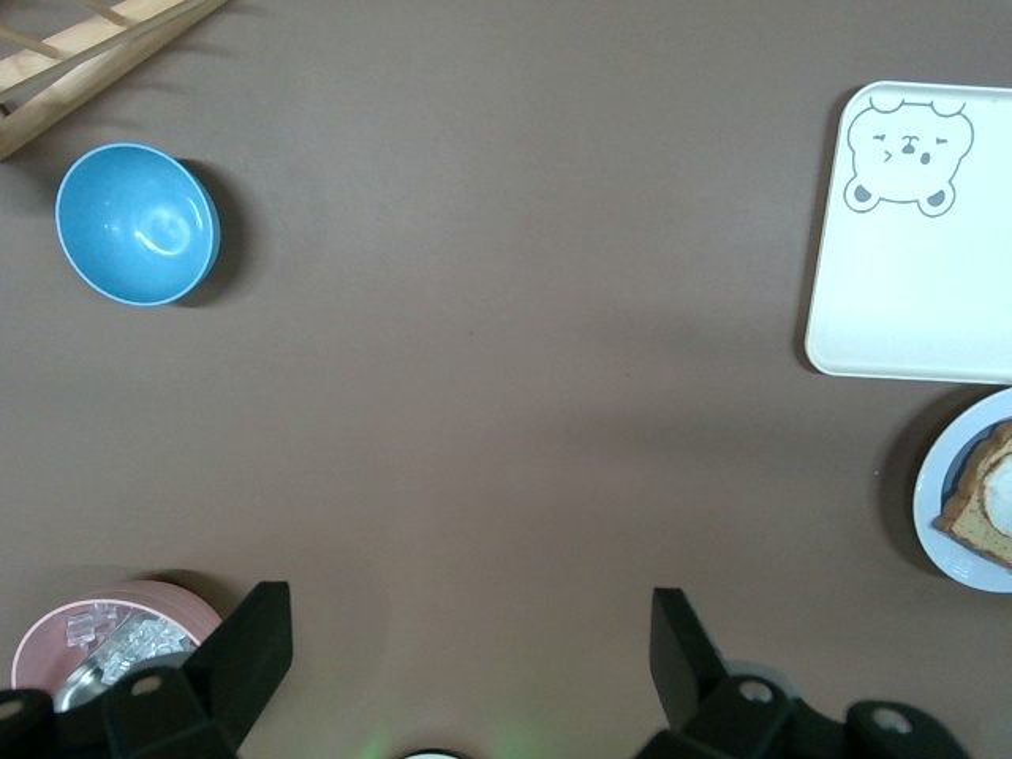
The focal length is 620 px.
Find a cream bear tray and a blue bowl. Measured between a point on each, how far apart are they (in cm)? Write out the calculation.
Cream bear tray: pixel (911, 299), depth ≈ 58.8 cm
Blue bowl: pixel (138, 230), depth ≈ 55.9 cm
Gap across the image ≈ 73.2 cm
Depth gap = 58.8 − 55.9 = 2.9 cm
Straight-line distance = √(gap across the image² + depth gap²) = √(73.2² + 2.9²) = 73.3 cm
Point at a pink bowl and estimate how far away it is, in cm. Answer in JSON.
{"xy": [43, 657], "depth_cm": 60.4}
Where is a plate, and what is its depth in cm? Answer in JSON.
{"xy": [943, 465], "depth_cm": 59.9}
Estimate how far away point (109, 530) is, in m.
0.632
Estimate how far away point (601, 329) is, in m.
0.592
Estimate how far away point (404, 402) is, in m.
0.606
